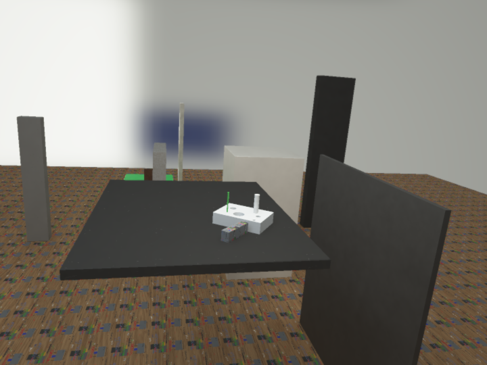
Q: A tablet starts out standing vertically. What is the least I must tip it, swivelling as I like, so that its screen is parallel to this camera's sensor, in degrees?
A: 14
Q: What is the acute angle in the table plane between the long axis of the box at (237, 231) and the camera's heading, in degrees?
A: 31
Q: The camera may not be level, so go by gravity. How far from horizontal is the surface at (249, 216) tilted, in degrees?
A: 1
